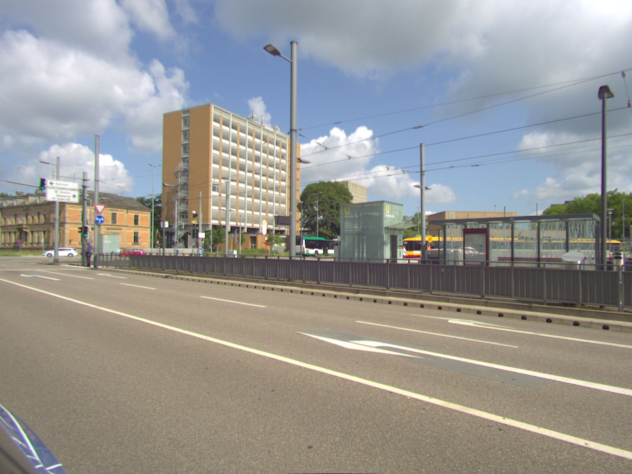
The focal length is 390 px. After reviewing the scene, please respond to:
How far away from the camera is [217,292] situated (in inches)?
528

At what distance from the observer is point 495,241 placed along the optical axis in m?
19.8

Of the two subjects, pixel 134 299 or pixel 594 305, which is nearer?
pixel 594 305

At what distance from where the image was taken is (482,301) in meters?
9.59

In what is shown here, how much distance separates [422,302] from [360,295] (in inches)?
87.8

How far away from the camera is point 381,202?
2514 cm

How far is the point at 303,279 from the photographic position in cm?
1412

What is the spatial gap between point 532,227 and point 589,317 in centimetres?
1187

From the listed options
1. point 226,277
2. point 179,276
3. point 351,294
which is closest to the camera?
point 351,294

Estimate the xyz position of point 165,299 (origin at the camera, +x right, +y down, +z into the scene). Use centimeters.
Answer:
(-421, 169, 1128)

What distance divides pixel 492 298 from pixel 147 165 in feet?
207

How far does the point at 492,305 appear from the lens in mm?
9430

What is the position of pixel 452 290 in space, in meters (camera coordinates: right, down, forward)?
(3.62, 1.37, 10.25)

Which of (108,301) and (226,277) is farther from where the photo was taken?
(226,277)

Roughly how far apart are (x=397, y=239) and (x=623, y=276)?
18.8 m

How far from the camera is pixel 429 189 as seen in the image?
75.4 ft

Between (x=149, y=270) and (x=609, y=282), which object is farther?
(x=149, y=270)

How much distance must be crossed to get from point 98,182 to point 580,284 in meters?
29.8

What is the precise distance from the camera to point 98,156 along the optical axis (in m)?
28.8

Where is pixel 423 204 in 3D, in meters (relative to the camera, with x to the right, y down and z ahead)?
(6.20, -1.83, 22.44)

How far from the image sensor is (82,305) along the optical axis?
9.72 m

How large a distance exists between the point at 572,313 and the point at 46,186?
107 ft

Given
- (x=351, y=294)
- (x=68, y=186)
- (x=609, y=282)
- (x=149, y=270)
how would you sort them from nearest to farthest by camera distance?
(x=609, y=282)
(x=351, y=294)
(x=149, y=270)
(x=68, y=186)
